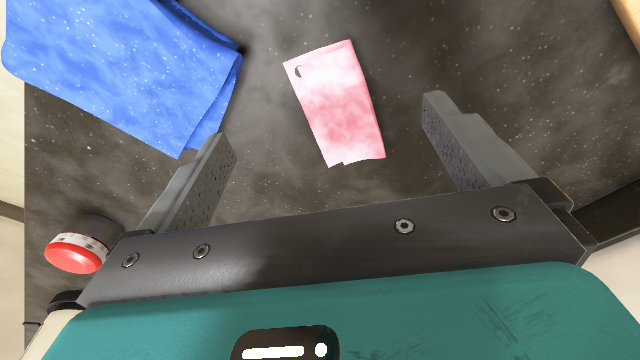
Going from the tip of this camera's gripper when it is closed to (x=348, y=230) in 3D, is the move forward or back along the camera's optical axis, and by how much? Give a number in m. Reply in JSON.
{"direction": "back", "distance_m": 0.088}

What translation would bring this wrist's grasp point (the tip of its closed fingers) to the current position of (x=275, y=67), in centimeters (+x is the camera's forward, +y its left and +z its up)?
(8.0, 4.0, 6.9)

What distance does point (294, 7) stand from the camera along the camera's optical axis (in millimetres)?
201

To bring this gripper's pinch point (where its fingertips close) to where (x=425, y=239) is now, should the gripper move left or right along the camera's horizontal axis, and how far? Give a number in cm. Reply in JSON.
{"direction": "right", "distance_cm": 2.2}

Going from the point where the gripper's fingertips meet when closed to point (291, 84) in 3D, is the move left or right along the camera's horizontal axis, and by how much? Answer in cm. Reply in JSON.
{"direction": "left", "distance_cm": 2.7}

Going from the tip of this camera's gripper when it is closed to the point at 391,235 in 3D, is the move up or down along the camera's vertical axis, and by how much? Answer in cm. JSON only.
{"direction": "down", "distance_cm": 4.2}

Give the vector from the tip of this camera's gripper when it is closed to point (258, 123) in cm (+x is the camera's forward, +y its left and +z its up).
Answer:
(11.6, 6.3, 2.8)

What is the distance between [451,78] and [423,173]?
4.26 inches

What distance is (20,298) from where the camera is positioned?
1.321 m

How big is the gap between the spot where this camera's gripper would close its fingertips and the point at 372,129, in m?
0.121

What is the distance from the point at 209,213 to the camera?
125 millimetres

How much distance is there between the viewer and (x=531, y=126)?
26.2 centimetres

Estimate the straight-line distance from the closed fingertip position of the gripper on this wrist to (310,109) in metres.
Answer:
0.111

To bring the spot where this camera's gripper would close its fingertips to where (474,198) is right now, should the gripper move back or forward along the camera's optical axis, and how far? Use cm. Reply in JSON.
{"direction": "back", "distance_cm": 8.9}

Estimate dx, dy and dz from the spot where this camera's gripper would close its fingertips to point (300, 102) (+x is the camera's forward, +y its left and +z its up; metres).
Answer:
(0.099, 0.019, 0.044)

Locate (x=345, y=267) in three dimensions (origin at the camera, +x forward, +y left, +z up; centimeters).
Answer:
(5.5, -0.5, -1.8)

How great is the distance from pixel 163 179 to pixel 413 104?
294 millimetres

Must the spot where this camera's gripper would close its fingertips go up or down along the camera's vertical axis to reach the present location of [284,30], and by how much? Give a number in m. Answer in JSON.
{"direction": "up", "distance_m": 0.091}

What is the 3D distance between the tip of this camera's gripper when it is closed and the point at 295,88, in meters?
0.109

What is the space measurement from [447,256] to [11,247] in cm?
219.8
